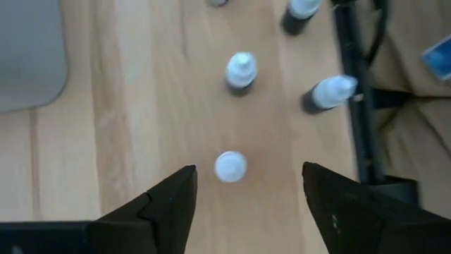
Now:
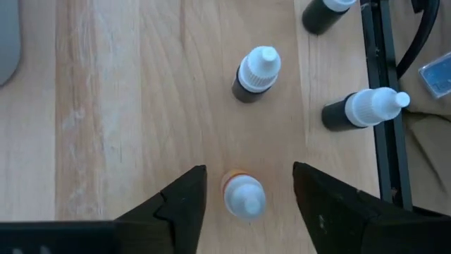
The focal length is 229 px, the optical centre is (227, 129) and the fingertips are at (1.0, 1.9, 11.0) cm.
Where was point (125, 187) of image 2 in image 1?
[148, 167]
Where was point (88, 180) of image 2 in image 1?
[121, 164]
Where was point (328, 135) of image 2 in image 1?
[307, 118]
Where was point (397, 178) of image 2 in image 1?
[369, 151]
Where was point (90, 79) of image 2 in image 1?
[117, 86]
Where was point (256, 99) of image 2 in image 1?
[245, 92]
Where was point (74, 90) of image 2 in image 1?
[106, 96]
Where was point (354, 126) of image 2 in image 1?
[321, 109]
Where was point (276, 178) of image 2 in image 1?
[266, 156]
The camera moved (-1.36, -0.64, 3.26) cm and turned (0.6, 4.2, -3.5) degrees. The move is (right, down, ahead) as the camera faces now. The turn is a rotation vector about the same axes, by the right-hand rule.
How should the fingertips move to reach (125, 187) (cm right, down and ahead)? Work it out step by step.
In image 1: (148, 167)
Lens distortion: small
Without the rotation = (148, 167) rotated by (-0.6, -4.2, 3.5) degrees = (126, 165)
Parallax in y = 165 - 187 = -22 px
Pixels from centre = 165 - 129 = 36 px
Depth = (focal length · move down - pixels from centre · move ahead) / parallax = (229 · (-0.64) - 36 · 3.26) / (-22) = (-146.56 - 117.36) / (-22) = -263.92 / (-22) = 12.0 cm
Right of the camera = (x - centre x) · depth / focal length = (125 - 227) · 12.0 / 229 = -5.3 cm
Down from the camera = (y - centre y) · depth / focal length = (187 - 129) · 12.0 / 229 = 3.0 cm
Offset = (right, down, depth) - fingertips = (-5.3, 3.0, 12.0) - (1.0, 1.9, 11.0) = (-6.3, 1.1, 1.0) cm
Between the fingers? no
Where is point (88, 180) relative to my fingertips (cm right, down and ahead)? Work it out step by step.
In image 1: (121, 164)
Lens distortion: small, but the parallax is too slight for a reliable depth
Depth ≈ 12.0 cm
Right of the camera = (x - centre x) · depth / focal length = (88 - 227) · 12.0 / 229 = -7.3 cm
Down from the camera = (y - centre y) · depth / focal length = (180 - 129) · 12.0 / 229 = 2.7 cm
Offset = (right, down, depth) - fingertips = (-7.3, 2.7, 12.0) - (1.0, 1.9, 11.0) = (-8.3, 0.8, 1.0) cm
Between the fingers? no
